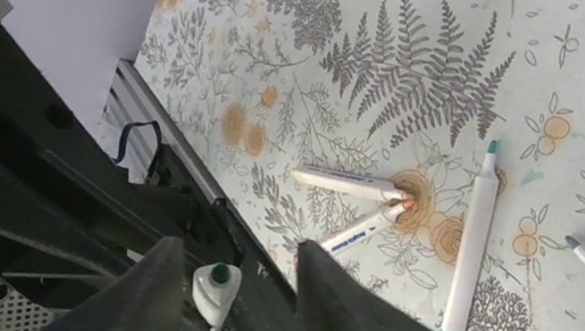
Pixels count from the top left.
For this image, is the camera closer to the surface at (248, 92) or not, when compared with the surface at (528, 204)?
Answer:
No
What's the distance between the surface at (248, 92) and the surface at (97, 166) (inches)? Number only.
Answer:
13.4
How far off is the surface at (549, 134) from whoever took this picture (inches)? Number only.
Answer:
11.8
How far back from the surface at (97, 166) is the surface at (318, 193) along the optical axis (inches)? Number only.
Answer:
9.7
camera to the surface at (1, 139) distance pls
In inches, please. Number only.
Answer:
6.9
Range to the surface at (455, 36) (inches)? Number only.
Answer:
13.8
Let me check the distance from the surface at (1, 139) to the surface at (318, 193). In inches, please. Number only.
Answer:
10.9
